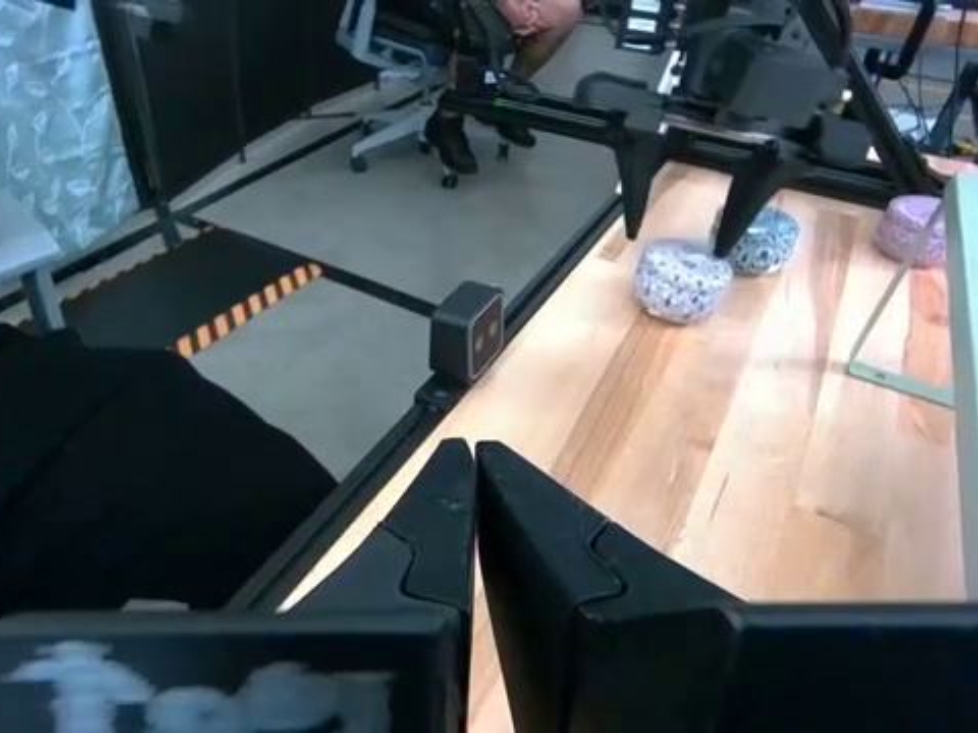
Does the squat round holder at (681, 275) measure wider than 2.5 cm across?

Yes

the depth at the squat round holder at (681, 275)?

44.7 cm

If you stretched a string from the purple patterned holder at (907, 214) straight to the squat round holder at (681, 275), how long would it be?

24.1 cm

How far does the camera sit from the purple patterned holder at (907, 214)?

53.0 cm

